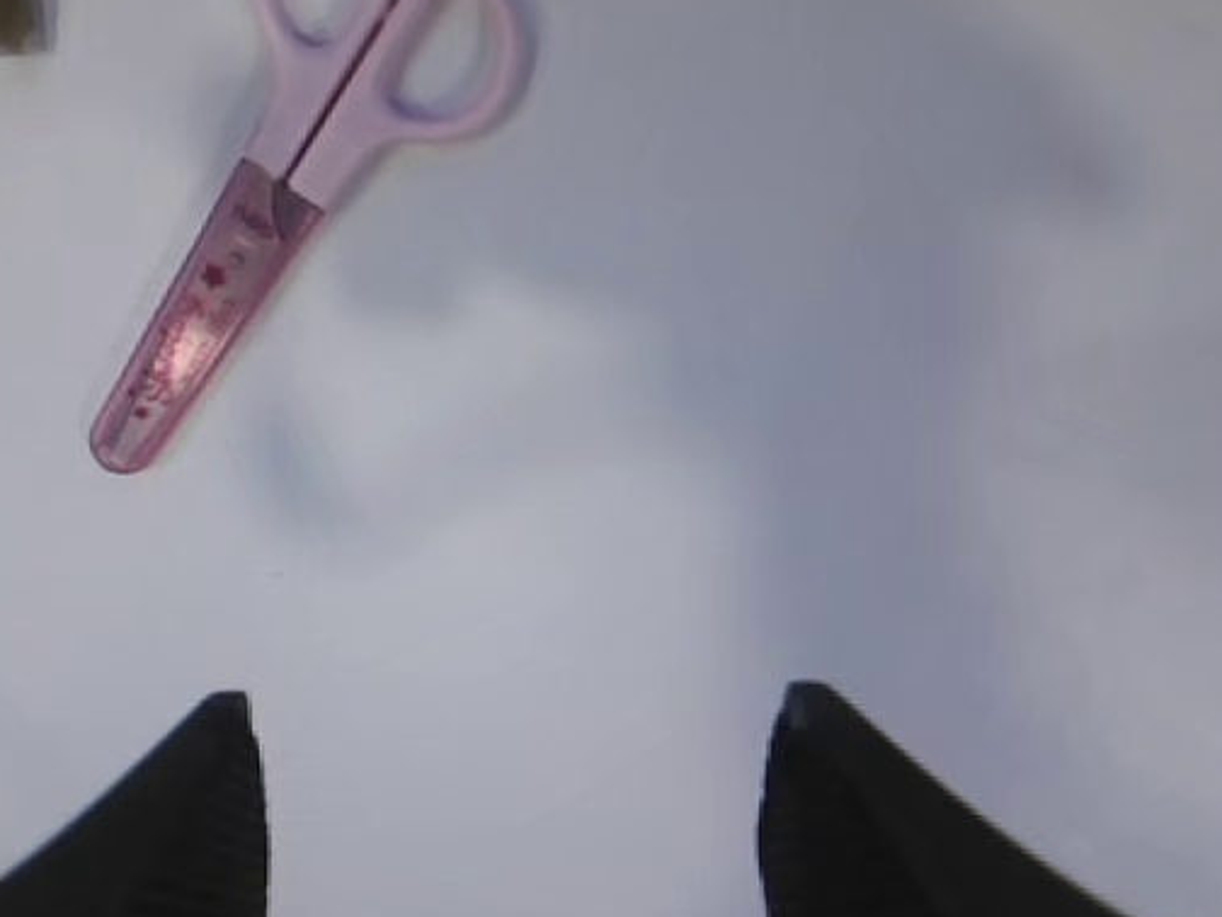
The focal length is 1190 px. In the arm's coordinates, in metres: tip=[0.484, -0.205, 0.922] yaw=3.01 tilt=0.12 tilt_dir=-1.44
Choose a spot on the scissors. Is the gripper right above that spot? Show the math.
Scissors: pixel (335, 110)
Going straight down, the gripper lands at: (517, 401)
Error right in the image ≈ -0.034 m
Error up in the image ≈ 0.057 m
Image right, in the arm's axes = (cos(yaw), sin(yaw)) = (cos(3.01), sin(3.01)) = (-0.991, 0.131)
Image up, in the arm's axes = (-sin(yaw), cos(yaw)) = (-0.131, -0.991)
Move = error right * image right + error up * image up = -0.034 * (-0.991, 0.131) + 0.057 * (-0.131, -0.991) = (0.026, -0.061) m
New position = tip + move = (0.484, -0.205) + (0.026, -0.061) = (0.510, -0.266) m
Distance to move = sqrt(0.026^2 + (-0.061)^2) = 0.066 m
Lined up (within 0.02 m)? 0.066 >= 0.02, so no
